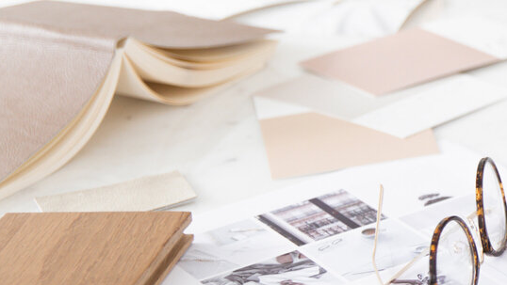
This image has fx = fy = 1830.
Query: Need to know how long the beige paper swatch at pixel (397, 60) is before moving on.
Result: 0.15 m.
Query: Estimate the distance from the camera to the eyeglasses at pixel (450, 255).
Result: 1.09 m.
